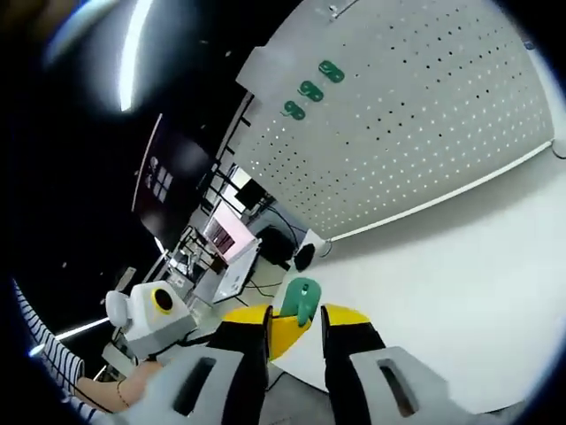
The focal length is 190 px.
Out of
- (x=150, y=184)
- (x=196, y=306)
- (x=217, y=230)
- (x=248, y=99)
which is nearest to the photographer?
(x=150, y=184)

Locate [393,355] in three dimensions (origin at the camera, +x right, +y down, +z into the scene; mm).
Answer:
(37, 51, 48)

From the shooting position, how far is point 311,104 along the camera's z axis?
0.283 metres

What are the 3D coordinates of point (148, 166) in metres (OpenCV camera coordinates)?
(-0.638, -0.221, 0.611)

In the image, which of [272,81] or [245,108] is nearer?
[272,81]

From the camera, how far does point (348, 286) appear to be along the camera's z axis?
366mm

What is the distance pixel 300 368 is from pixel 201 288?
443.5 centimetres

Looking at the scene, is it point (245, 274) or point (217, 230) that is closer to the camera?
point (245, 274)

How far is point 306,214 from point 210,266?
15.284 feet

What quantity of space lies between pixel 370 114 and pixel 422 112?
8.8 cm

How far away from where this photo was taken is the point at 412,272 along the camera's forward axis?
25.9 cm

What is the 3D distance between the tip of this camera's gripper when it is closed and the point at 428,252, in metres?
0.251

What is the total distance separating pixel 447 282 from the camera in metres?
0.189

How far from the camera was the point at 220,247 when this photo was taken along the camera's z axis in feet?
3.005

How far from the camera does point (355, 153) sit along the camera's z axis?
1.051 feet

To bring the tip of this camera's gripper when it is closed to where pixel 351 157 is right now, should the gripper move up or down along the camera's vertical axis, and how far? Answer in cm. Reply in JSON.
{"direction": "up", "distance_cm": 16.9}

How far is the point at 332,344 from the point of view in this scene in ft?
0.218

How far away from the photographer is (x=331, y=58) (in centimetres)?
20.6

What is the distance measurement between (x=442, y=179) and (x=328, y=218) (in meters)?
0.298

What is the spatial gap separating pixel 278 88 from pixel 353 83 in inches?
5.32

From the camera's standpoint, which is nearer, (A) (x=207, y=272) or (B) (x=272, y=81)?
(B) (x=272, y=81)

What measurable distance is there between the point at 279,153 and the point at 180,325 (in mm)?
368

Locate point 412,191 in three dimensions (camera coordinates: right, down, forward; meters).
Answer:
(0.234, -0.051, 0.314)

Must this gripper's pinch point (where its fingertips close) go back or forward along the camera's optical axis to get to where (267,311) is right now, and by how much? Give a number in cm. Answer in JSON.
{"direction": "back", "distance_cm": 3.6}

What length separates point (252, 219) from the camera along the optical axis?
9.694 ft

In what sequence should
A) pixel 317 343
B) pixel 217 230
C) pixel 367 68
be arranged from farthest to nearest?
pixel 217 230, pixel 317 343, pixel 367 68

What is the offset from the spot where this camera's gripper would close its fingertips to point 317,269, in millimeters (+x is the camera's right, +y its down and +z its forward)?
(55, 91, 380)
